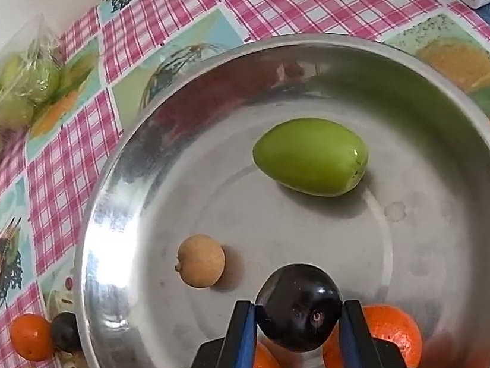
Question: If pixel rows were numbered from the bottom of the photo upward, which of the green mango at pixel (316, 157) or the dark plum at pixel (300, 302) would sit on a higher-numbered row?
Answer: the green mango

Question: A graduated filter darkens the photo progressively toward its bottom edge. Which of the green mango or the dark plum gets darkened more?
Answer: the dark plum

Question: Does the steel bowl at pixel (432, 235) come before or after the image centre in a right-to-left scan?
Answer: before

